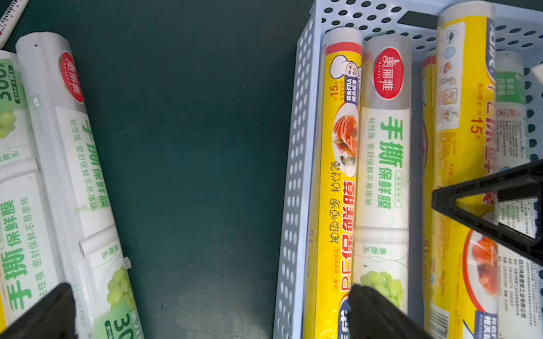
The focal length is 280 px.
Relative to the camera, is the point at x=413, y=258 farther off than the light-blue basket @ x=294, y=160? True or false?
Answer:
true
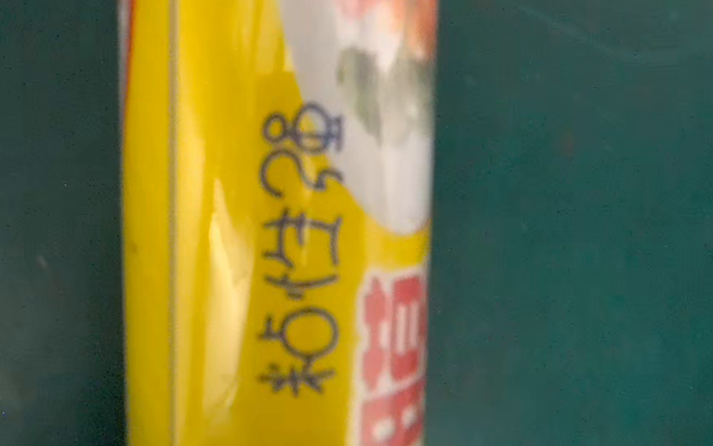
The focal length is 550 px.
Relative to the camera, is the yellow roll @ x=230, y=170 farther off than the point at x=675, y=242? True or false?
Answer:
false
